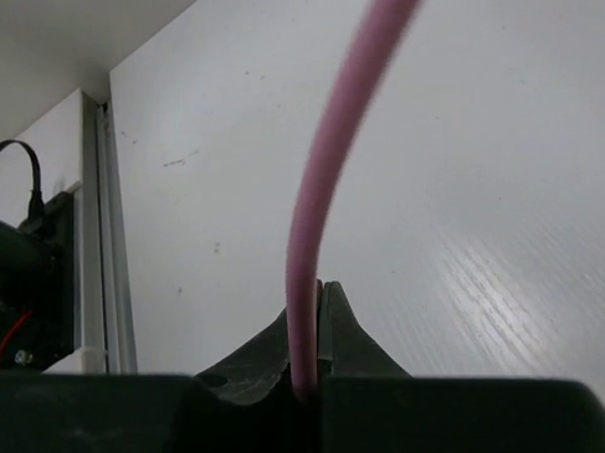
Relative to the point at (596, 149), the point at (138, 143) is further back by 0.261 m.
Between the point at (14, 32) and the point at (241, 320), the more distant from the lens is the point at (14, 32).
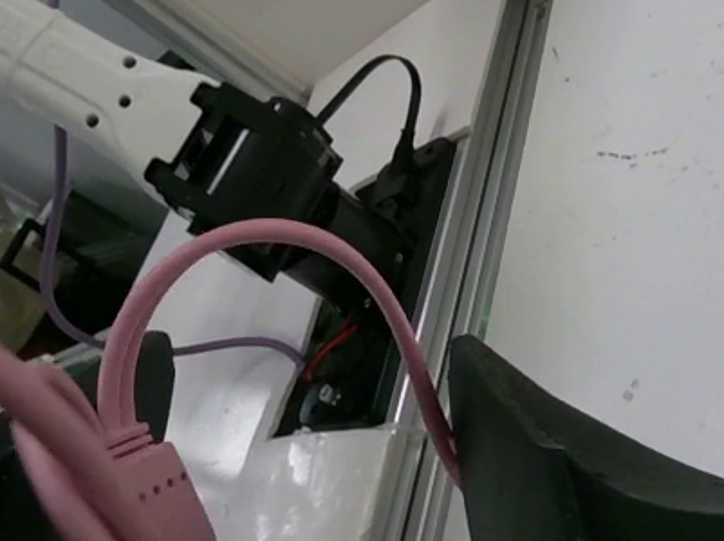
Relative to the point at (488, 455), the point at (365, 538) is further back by 0.221 m.
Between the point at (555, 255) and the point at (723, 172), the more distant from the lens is the point at (555, 255).
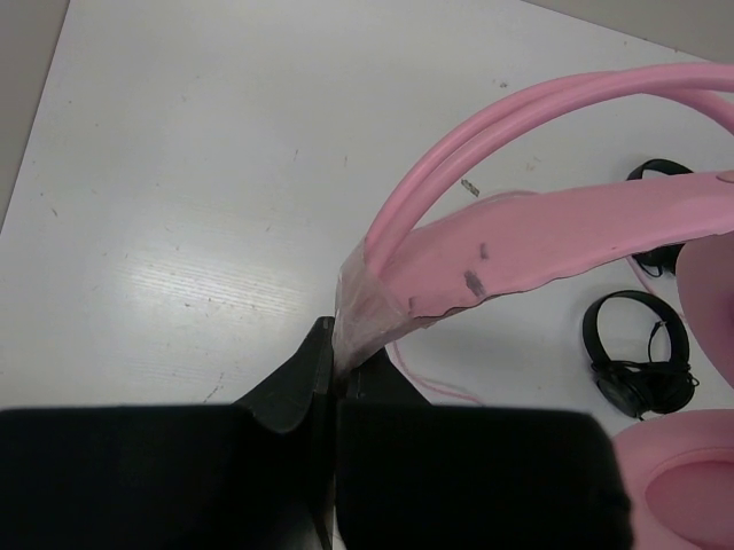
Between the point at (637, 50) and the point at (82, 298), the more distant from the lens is the point at (637, 50).
